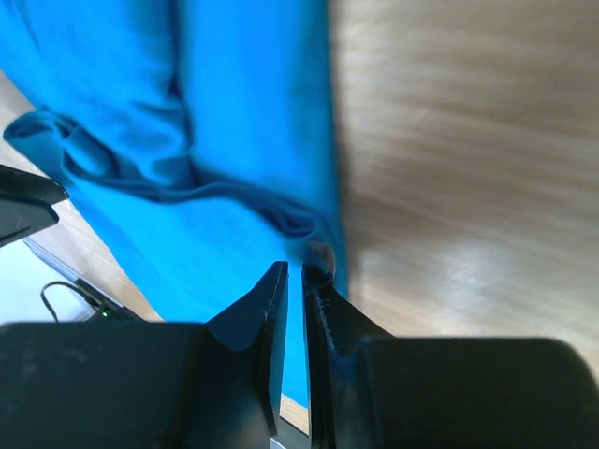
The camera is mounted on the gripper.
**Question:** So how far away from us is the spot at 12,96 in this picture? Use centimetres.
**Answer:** approximately 24.3 cm

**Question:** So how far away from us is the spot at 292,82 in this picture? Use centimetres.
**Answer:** approximately 10.0 cm

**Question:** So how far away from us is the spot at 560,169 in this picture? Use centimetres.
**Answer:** approximately 7.9 cm

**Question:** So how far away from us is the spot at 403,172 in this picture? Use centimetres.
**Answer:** approximately 10.3 cm

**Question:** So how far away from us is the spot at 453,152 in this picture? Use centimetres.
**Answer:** approximately 9.1 cm

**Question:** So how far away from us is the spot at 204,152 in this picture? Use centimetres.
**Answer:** approximately 14.3 cm

